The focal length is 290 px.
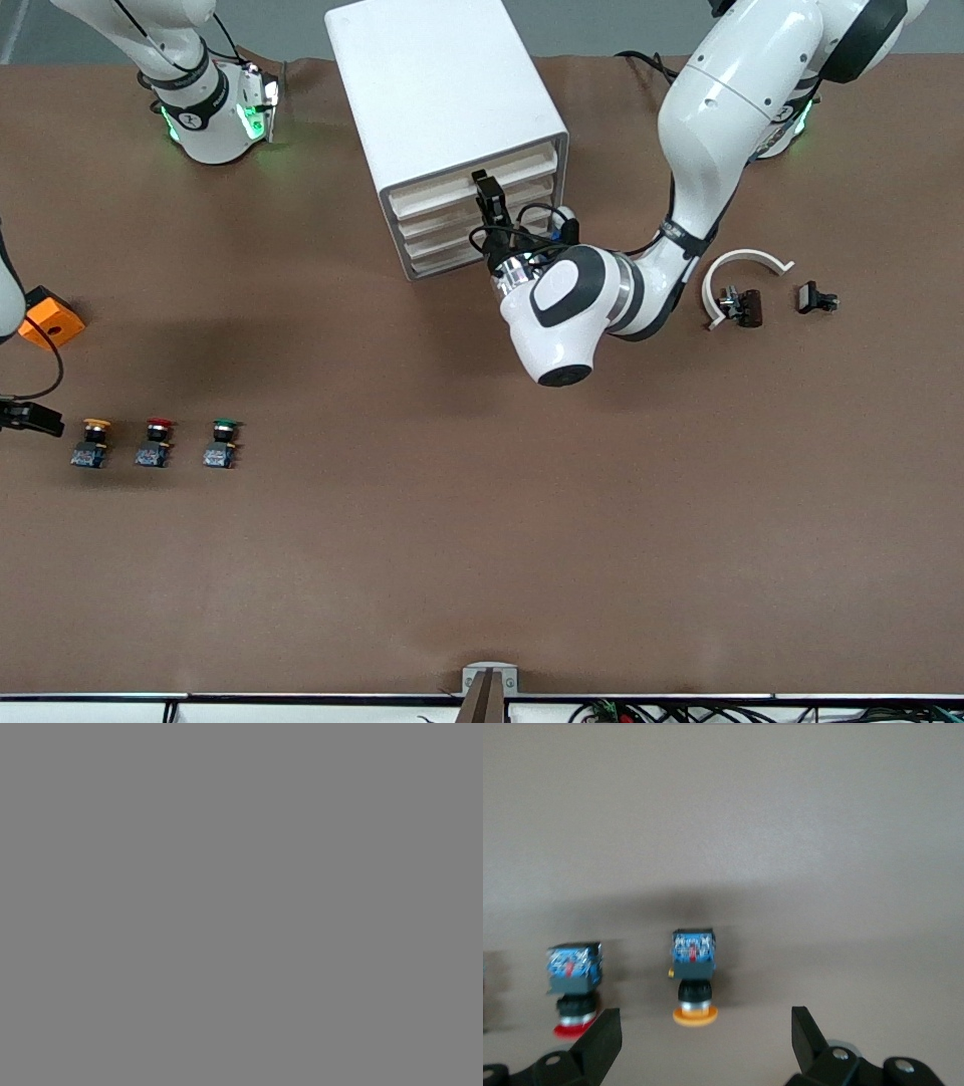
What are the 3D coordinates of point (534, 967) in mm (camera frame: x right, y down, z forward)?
(-182, 59, 275)

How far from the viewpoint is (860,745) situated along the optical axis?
0.255 m

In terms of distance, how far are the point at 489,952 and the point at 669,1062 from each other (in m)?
0.201

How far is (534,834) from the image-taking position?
0.263 meters

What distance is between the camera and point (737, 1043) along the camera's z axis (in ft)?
0.925

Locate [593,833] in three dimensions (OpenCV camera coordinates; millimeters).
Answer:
(-120, -66, 263)

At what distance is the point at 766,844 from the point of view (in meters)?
0.264

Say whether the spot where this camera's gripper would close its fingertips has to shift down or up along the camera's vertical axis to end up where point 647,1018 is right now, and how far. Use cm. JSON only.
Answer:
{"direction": "down", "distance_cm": 4.8}

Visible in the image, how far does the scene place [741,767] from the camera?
10.13 inches

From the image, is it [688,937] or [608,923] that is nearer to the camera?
[688,937]

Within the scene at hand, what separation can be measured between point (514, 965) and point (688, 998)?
17.3 centimetres

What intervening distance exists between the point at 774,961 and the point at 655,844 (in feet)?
0.507

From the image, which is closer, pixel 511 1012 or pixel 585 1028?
pixel 585 1028

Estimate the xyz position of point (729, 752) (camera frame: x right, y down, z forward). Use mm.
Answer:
(3, -136, 256)

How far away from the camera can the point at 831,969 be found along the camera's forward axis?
0.275 metres

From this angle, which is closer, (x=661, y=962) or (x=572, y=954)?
(x=572, y=954)

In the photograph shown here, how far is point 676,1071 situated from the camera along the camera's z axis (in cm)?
28.5

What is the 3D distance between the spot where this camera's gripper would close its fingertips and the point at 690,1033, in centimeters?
13.5

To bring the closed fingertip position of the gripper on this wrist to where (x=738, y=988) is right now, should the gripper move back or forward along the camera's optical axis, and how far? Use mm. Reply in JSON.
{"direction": "forward", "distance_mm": 114}

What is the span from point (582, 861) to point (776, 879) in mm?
179

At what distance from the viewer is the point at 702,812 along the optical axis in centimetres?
26.1

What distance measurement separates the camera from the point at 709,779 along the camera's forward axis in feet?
0.848

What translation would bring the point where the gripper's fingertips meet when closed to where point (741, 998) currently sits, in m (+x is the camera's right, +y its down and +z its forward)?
(0.026, 0.028, 0.114)

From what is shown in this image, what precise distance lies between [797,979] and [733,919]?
0.084m

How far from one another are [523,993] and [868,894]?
0.340 metres
